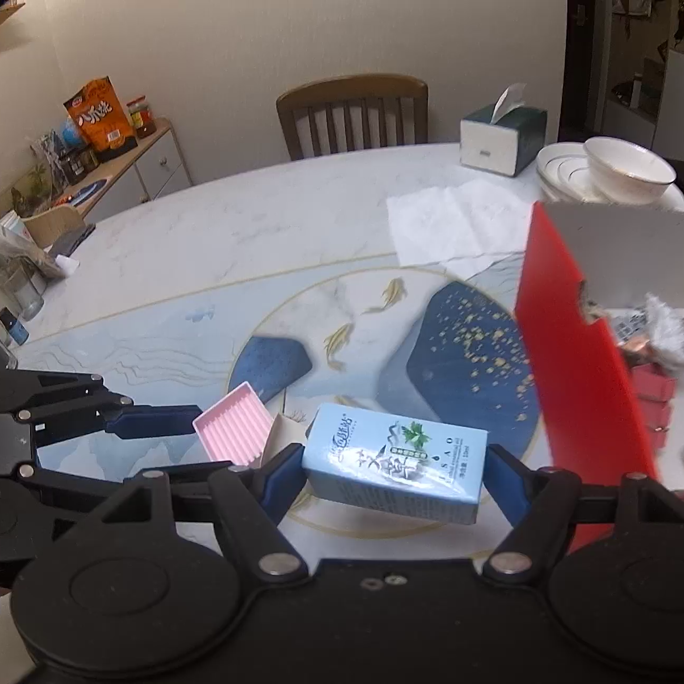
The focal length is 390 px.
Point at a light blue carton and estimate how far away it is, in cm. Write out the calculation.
Position in the image: (397, 463)
Edge pixels: (304, 448), (482, 480)
Size in pixels = √((482 − 304)² + (480 − 448)²) = 181 px
Actual size ≈ 6.2 cm
Depth = focal length × actual size ÷ size in pixels = 390 × 6.2 ÷ 181 = 13.4 cm
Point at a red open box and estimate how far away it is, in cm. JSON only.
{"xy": [579, 358], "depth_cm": 19.4}
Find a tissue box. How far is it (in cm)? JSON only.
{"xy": [502, 139], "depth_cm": 44.4}
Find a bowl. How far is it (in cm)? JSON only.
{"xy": [615, 173], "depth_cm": 32.8}
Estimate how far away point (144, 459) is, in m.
0.26
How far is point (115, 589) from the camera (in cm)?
4.0
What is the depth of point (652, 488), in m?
0.08
